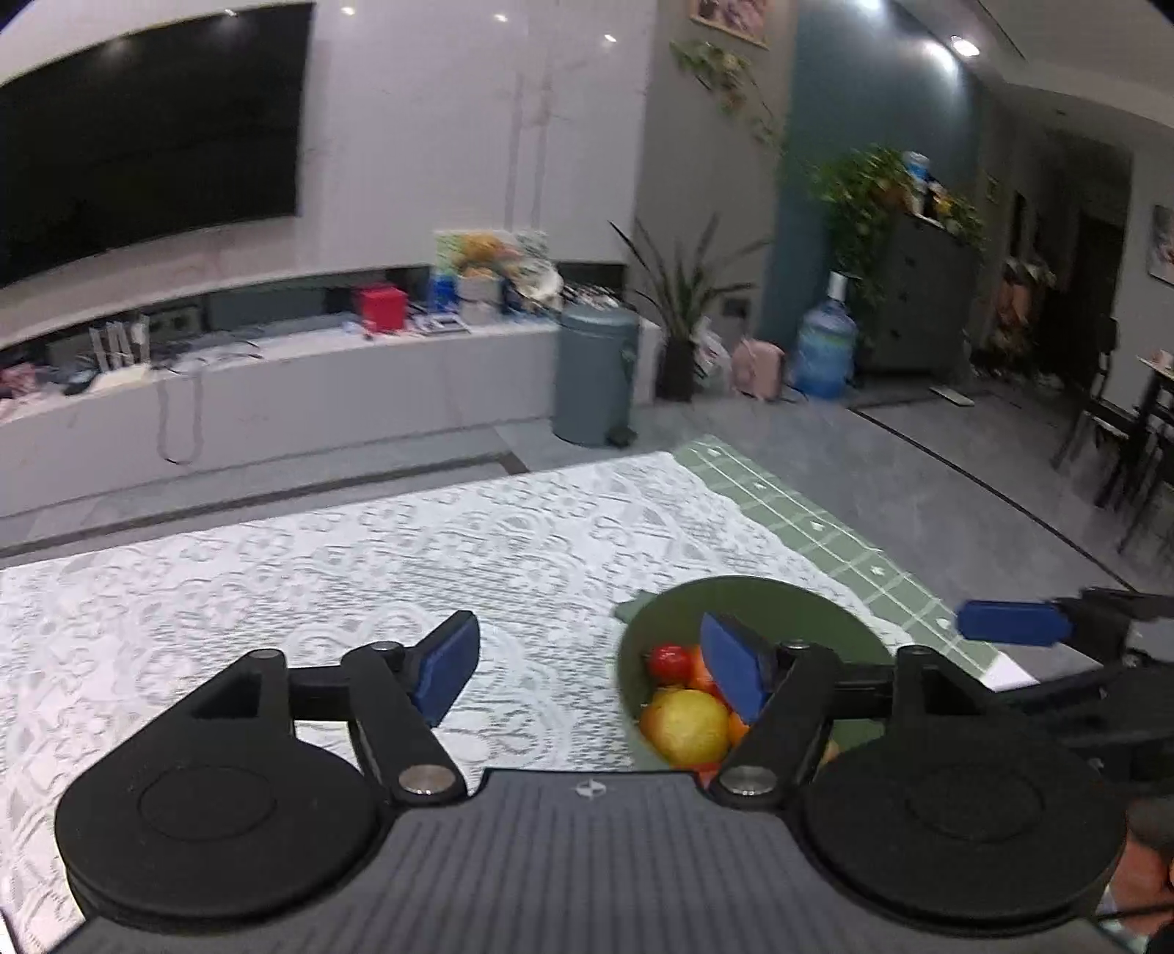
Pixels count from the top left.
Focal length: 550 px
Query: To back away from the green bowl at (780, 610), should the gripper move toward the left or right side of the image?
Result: Left.
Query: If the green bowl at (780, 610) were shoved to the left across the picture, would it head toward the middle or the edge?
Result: The middle.
